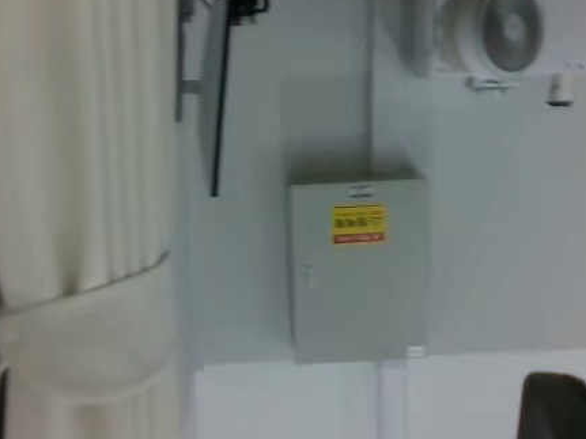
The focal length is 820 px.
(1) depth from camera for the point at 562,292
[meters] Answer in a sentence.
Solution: The estimated depth of the point at 562,292 from the camera is 2.495m.
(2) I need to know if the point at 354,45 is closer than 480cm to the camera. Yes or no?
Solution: Yes
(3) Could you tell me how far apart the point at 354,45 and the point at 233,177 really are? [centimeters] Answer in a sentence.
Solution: The point at 354,45 and the point at 233,177 are 49.2cm apart.
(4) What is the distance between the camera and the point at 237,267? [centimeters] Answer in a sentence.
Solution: The point at 237,267 lies at roughly 233.7cm from the camera.
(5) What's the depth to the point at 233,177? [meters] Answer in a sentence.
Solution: The point at 233,177 has a depth from the camera of 2.298m.
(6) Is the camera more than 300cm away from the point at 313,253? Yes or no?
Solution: No
